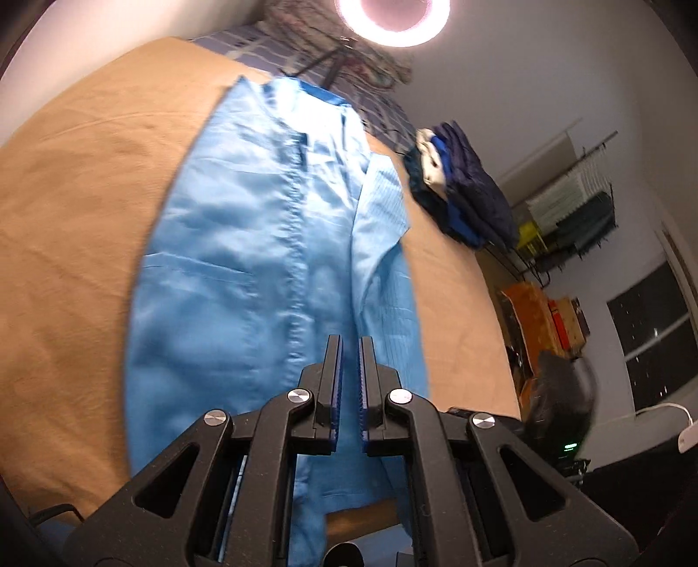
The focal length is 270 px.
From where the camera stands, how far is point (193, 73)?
31.3 cm

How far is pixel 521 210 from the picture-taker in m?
1.967

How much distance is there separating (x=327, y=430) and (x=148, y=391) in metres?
0.149

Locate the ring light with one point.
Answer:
[392, 17]

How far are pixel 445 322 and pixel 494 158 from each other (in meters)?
2.136

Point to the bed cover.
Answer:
(78,244)

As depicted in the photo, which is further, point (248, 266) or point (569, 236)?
point (569, 236)

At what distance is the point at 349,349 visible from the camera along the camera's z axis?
264mm

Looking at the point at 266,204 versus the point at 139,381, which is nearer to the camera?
the point at 139,381

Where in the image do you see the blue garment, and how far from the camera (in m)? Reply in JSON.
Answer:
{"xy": [244, 271], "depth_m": 0.226}

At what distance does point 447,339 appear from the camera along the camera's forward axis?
424mm

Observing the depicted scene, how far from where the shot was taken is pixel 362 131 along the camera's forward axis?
53.1 cm

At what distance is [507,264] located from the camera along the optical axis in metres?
2.662

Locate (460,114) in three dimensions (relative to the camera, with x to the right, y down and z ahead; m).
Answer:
(0.807, -1.186, 1.588)

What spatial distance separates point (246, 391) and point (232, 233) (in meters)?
0.142

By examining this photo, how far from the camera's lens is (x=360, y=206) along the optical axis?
0.392 m

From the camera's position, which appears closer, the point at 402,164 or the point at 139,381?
the point at 139,381

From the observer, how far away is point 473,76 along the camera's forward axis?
1309mm

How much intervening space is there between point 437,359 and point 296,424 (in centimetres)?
35.1

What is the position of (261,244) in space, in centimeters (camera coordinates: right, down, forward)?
(-8.4, -3.2, 25.0)
